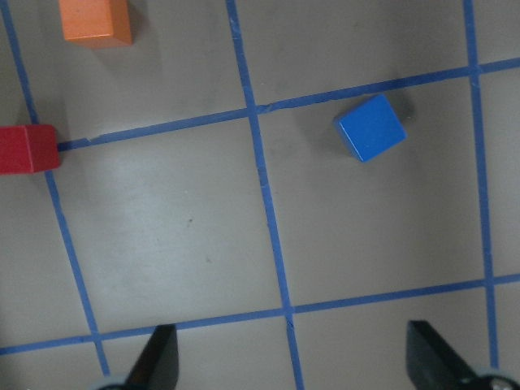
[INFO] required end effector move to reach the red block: 24.9 cm to the left; 8.2 cm up; 23.1 cm forward
